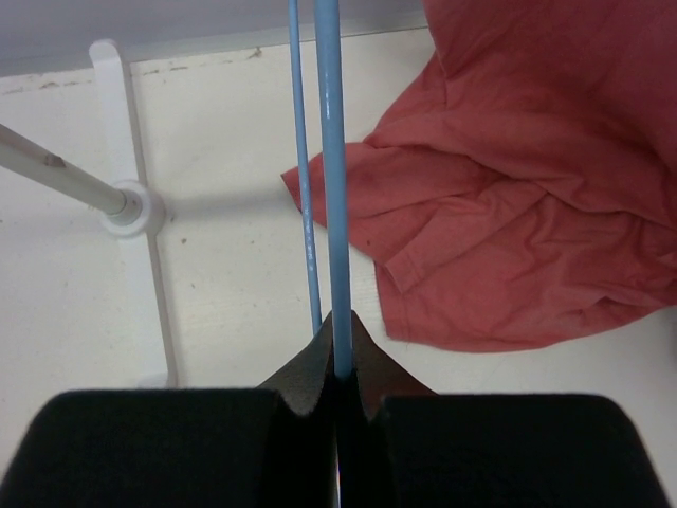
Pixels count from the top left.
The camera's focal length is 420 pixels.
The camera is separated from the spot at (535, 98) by 15.4 in.
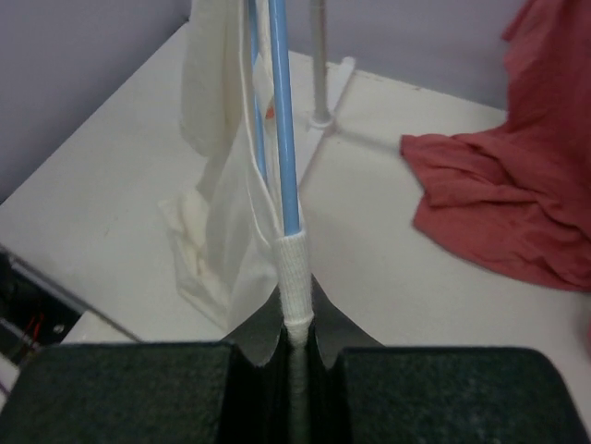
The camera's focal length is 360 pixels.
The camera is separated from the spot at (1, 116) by 28.6 in.
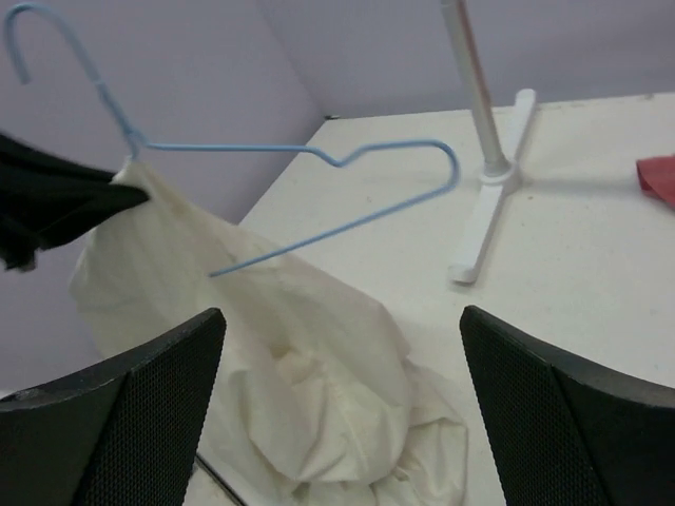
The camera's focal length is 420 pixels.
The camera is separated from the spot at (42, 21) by 25.1 in.
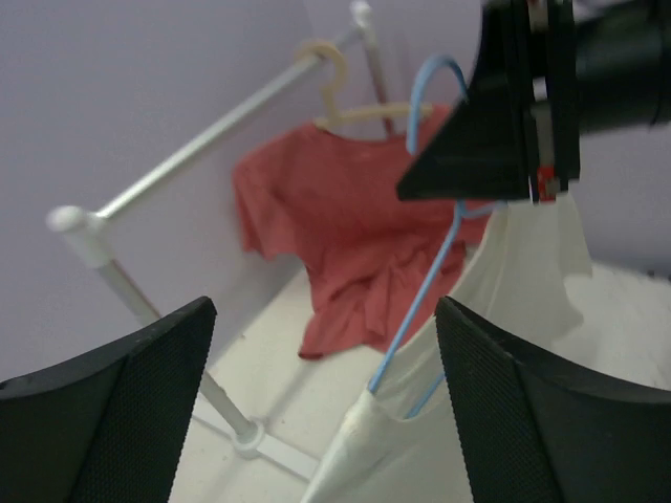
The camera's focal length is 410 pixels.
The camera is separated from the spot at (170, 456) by 4.6 in.
